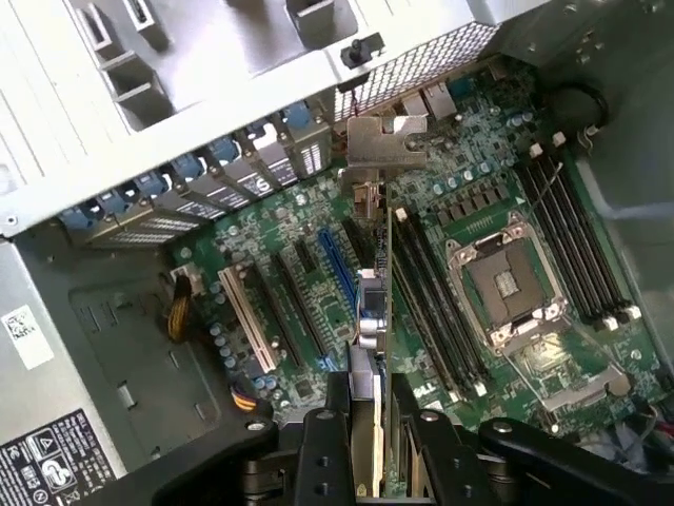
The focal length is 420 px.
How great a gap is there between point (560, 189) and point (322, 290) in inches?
8.06

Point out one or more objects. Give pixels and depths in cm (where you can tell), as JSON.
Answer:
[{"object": "silver bracket", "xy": [384, 148]}, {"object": "motherboard", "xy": [474, 179], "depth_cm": 32.8}]

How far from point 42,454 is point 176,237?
0.174 m

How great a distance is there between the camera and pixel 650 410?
13.22 inches

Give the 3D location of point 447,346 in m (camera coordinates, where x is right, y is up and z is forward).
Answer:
(0.087, -0.070, 0.327)

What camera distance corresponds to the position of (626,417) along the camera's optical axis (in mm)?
335

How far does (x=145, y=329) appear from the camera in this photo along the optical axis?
0.255 m

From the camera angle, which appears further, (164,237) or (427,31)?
(164,237)

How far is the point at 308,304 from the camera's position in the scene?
32.8cm

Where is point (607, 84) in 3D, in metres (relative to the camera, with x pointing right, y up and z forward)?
(0.178, 0.114, 0.270)

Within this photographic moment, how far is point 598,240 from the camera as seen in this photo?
1.084 ft

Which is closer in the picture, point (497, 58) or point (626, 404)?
point (497, 58)

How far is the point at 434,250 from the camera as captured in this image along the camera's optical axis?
1.080 feet

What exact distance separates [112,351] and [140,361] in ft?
0.078

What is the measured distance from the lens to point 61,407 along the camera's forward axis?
0.594ft

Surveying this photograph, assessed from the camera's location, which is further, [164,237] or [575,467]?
[164,237]

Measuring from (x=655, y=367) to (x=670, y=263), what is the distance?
10.3 cm

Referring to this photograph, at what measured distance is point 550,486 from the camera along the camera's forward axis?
3.45 inches
